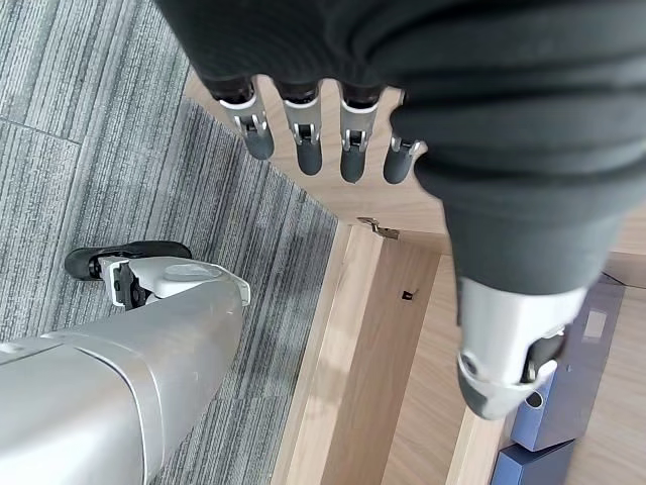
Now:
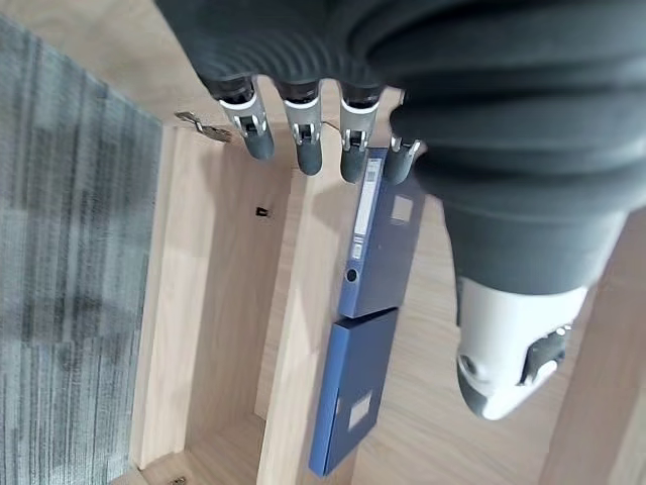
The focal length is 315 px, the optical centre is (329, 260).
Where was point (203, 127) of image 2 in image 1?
[378, 228]
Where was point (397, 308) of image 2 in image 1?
[576, 440]
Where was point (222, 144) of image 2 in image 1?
[384, 239]
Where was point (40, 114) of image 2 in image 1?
[261, 216]
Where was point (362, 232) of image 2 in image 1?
hidden
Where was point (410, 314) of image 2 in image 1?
[595, 451]
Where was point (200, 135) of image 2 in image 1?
[370, 232]
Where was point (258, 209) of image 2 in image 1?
[405, 293]
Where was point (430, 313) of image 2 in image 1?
[623, 454]
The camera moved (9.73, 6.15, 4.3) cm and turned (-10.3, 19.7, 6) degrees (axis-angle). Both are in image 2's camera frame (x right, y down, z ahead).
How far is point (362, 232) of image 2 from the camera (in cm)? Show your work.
Match in image 1: hidden, so can't triangulate
Depth ≈ 53.5 cm
